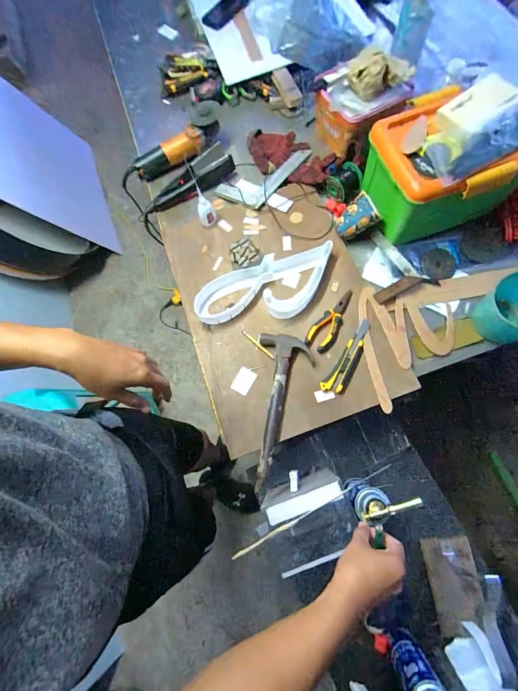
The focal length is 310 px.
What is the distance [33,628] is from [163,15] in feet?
5.05

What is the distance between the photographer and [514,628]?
654 mm

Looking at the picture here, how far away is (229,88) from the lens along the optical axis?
2.987ft

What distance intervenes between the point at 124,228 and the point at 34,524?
1.73 metres

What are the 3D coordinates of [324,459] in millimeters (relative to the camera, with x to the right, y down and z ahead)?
(166, 291, 781)

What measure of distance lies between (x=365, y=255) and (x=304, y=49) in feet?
1.89

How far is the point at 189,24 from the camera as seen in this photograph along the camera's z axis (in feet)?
3.32

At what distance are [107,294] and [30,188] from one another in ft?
2.30

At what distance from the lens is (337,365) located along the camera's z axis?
647 millimetres

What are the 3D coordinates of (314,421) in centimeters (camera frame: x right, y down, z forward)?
(11.3, 15.4, 62.5)

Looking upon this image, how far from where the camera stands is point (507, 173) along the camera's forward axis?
58.3 centimetres

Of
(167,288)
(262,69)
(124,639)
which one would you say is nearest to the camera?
(262,69)

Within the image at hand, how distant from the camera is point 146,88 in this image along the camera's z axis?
40.05 inches

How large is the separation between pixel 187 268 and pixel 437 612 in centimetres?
96.2

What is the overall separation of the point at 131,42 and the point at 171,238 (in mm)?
820

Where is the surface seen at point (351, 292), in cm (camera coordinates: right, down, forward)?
(21.1, -12.0, 70.0)

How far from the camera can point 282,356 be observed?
2.160 feet

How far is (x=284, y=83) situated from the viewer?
0.89m

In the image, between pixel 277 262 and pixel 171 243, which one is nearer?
pixel 277 262

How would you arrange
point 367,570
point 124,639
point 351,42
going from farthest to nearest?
point 124,639 > point 351,42 > point 367,570

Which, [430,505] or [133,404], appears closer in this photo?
[133,404]

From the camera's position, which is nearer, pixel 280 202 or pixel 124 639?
pixel 280 202

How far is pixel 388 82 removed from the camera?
0.70 meters
